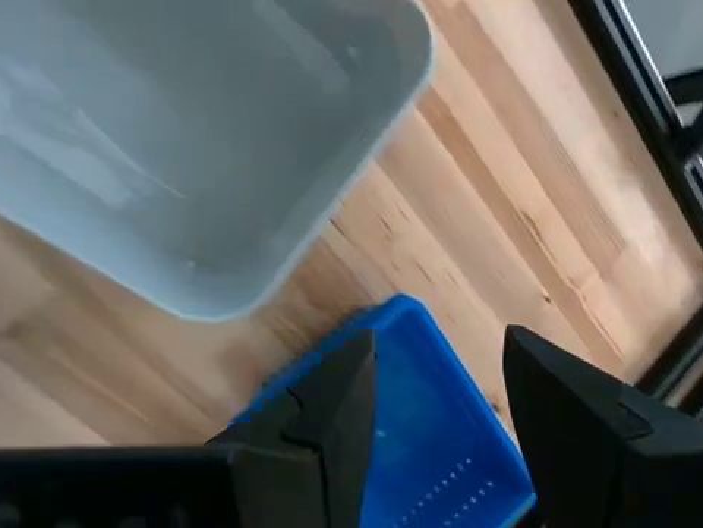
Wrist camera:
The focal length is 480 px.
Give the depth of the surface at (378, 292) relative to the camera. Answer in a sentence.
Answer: The distance between the lens and the surface at (378, 292) is 31.0 centimetres.
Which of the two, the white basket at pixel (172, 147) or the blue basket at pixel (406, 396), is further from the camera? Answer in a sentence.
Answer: From the camera's viewpoint, the farther of the white basket at pixel (172, 147) and the blue basket at pixel (406, 396) is the blue basket.
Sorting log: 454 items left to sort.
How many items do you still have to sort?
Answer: I still have 454 items left to sort.
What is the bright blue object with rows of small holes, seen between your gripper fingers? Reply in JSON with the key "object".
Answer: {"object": "plastic basket"}
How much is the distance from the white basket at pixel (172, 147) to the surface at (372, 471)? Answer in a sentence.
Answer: The straight-line distance between the white basket at pixel (172, 147) and the surface at (372, 471) is 24.0 centimetres.
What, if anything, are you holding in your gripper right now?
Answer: Nothing, the gripper is open
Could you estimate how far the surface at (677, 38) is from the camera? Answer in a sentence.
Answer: The surface at (677, 38) sits 130.9 centimetres from the camera.
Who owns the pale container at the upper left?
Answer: I can't tell from a photo who owns the pale container.
